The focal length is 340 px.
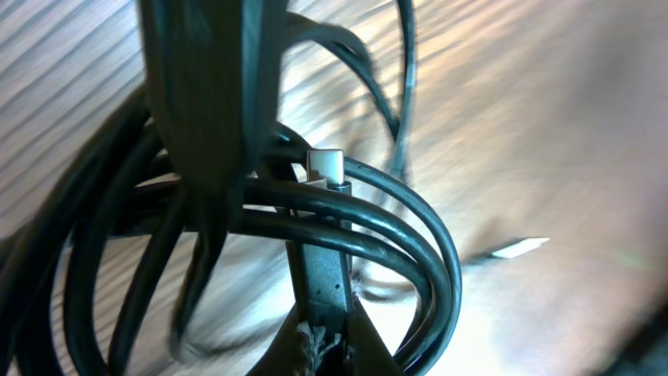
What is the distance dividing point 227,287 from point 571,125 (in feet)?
0.84

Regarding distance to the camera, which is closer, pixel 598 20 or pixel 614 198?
pixel 598 20

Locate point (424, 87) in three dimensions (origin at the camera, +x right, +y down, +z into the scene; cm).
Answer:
(5.2, -5.9, 19.6)

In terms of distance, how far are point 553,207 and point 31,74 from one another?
1.035 feet

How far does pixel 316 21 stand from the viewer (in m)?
0.16

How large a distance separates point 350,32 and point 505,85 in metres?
0.11

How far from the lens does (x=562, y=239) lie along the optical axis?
264 mm

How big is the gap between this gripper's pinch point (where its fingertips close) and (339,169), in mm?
39

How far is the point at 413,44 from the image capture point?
188 mm

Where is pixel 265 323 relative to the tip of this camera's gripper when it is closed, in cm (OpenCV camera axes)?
(-3.8, 4.2, 9.6)

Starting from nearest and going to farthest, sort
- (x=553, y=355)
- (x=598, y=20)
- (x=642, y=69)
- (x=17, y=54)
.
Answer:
(x=17, y=54) < (x=598, y=20) < (x=642, y=69) < (x=553, y=355)

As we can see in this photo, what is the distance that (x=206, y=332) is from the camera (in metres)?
0.18

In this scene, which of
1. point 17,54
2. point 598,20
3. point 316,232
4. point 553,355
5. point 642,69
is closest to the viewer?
point 316,232

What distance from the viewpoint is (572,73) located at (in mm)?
233

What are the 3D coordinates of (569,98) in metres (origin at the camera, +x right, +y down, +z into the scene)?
(0.165, -0.063, 0.237)

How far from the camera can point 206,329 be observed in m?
0.18

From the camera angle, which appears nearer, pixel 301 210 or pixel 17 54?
pixel 301 210

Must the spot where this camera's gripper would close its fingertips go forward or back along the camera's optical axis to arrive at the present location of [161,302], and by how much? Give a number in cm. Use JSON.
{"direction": "forward", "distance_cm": 7.3}

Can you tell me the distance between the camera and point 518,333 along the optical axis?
10.56 inches

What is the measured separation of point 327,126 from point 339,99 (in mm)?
16

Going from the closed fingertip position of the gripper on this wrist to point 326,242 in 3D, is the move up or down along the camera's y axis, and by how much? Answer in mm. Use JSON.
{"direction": "up", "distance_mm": 21}

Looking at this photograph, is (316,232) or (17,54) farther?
(17,54)

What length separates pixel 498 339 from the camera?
10.31 inches

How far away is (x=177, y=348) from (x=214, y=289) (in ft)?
0.11

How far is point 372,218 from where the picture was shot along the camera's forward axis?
0.08m

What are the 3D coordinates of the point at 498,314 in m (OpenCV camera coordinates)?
(0.124, 0.096, 0.256)

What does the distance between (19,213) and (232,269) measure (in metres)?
0.09
